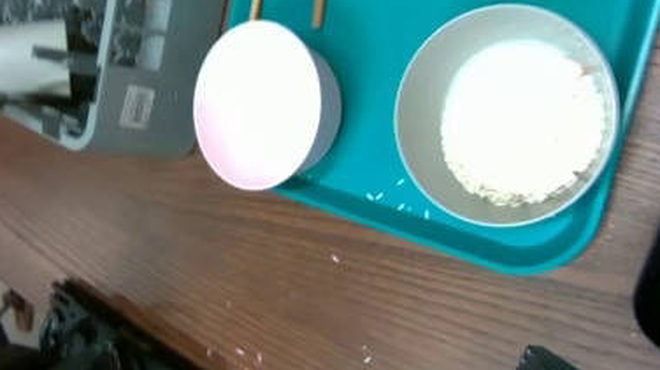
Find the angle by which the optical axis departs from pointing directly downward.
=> 34 deg.
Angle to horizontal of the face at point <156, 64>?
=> 86 deg.
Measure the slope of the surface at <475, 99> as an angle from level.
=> 7 deg.
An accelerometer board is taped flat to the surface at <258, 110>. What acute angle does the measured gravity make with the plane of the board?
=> 62 deg.
